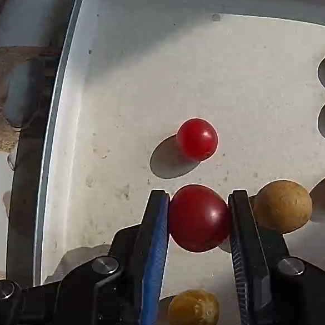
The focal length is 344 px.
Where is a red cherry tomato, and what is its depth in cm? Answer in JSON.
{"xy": [197, 137], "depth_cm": 15.9}
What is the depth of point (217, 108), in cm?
18.2
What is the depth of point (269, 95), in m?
0.186
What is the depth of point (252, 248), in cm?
8.6
